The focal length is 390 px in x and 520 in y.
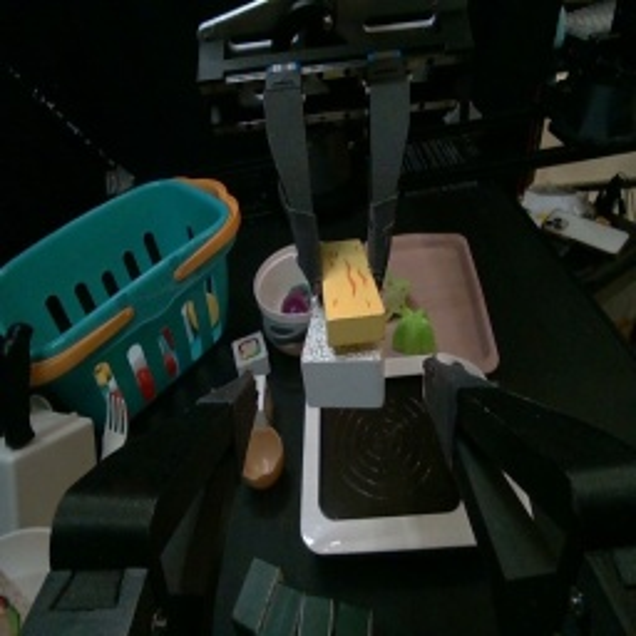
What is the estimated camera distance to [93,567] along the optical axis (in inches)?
2.80
